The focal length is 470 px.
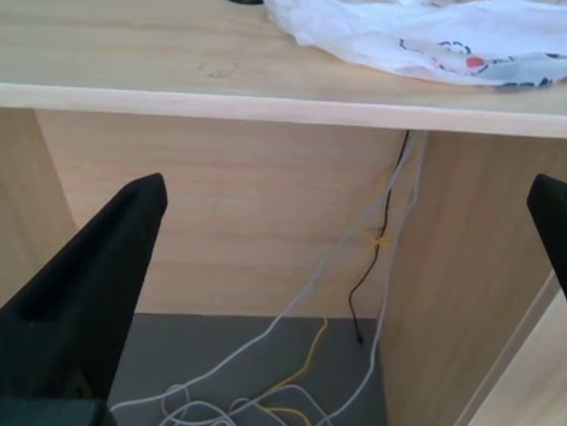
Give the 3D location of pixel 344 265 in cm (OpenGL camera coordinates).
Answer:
(14.8, -12.6, -112.0)

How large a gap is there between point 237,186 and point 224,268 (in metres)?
0.266

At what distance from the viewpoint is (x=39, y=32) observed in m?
0.389

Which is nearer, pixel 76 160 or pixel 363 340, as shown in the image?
pixel 76 160

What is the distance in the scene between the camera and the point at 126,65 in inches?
14.02

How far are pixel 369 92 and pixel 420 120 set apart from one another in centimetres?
4.4

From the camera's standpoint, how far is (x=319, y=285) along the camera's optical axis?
1.179 meters

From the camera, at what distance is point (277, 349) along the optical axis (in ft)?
3.971

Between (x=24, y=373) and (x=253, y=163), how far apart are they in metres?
0.863

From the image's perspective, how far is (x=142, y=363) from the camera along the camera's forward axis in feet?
3.924

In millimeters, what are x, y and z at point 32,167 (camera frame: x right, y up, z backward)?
(-458, 82, -877)

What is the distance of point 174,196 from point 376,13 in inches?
29.46

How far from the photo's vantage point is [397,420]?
1020 mm

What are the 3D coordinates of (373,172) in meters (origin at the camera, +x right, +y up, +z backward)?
(0.180, 0.081, -0.924)

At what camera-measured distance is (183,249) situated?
1.116 m

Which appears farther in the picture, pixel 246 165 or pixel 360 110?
pixel 246 165

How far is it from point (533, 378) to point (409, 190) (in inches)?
17.60

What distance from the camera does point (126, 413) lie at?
112.3 centimetres

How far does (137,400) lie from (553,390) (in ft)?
3.007

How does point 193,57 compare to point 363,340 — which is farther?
point 363,340

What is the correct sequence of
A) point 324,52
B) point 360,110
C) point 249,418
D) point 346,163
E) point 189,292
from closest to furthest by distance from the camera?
1. point 360,110
2. point 324,52
3. point 346,163
4. point 249,418
5. point 189,292

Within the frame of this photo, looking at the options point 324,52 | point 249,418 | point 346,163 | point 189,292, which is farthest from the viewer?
point 189,292

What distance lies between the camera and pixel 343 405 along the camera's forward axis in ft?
3.672
